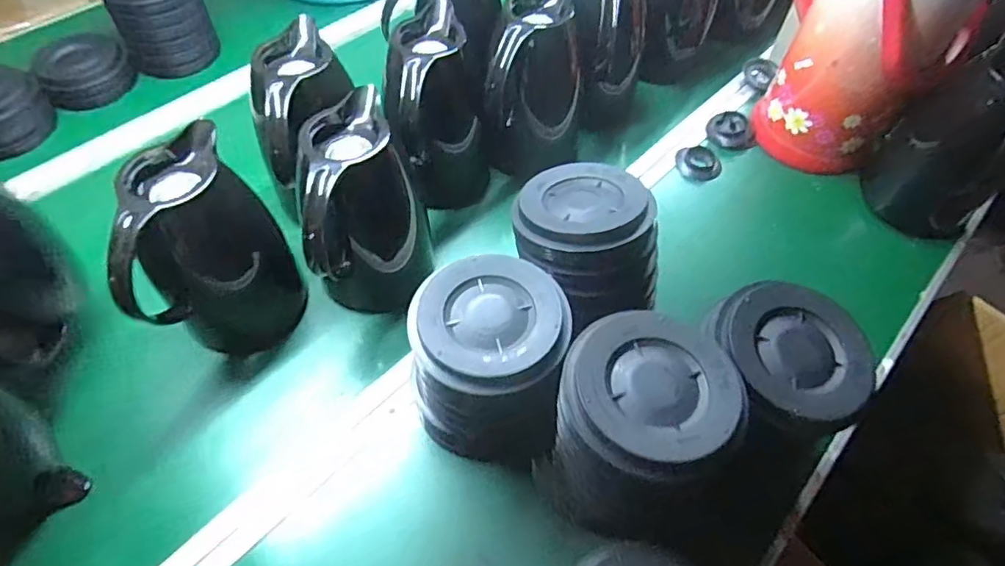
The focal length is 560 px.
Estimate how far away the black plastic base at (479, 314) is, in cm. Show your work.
Edge pixels: (406, 322), (572, 322)
True size ≈ 12.4 cm
Size in the image = 572 − 406 = 166 px
Distance = focal length × true size / size in the image = 560 × 12.4 / 166 = 41.8 cm
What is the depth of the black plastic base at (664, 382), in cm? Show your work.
Edge pixels: (558, 391), (746, 391)
True size ≈ 12.8 cm
Size in the image = 746 − 558 = 188 px
Distance = focal length × true size / size in the image = 560 × 12.8 / 188 = 38.1 cm
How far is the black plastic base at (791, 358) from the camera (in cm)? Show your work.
Edge pixels: (756, 281), (838, 431)
True size ≈ 12.8 cm
Size in the image = √((838 − 756)² + (431 − 281)²) = 171 px
Distance = focal length × true size / size in the image = 560 × 12.8 / 171 = 41.9 cm
